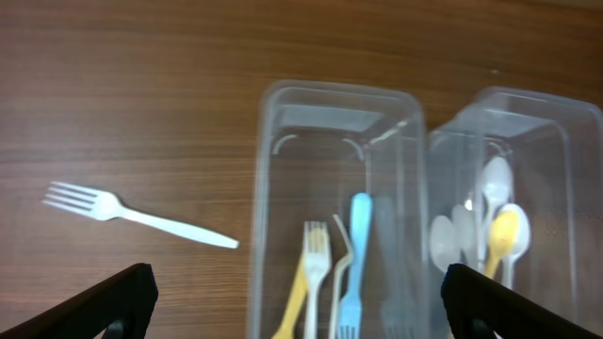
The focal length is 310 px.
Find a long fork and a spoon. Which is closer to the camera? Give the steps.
Long fork: at (92, 202), depth ≈ 29.6 cm
Spoon: at (503, 236), depth ≈ 33.4 cm
Depths: 29.6 < 33.4
Answer: long fork
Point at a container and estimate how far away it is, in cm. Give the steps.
Location: (342, 132)
Edge pixels: (254, 209), (426, 209)
Span in the image = 426 − 254 = 172 px
Actual span ≈ 19.3 cm
Distance = focal length × actual span ÷ span in the image = 310 × 19.3 ÷ 172 = 34.8 cm
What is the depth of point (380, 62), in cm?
36.9
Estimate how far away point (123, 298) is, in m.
0.079
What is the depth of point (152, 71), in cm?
32.7
